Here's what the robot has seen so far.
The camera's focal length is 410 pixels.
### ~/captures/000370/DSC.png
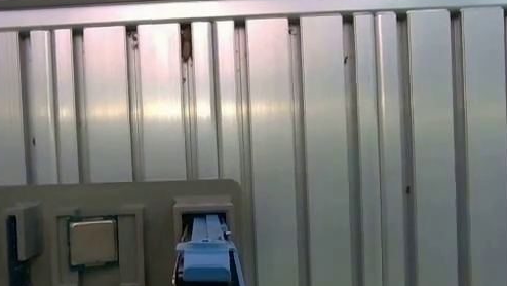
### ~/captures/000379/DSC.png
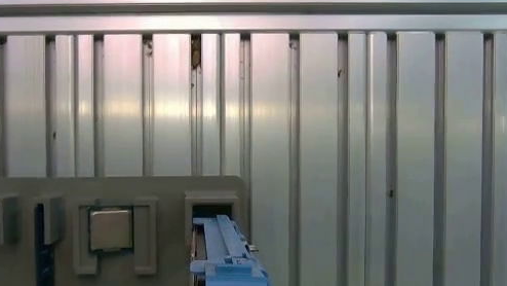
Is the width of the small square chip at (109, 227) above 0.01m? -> yes
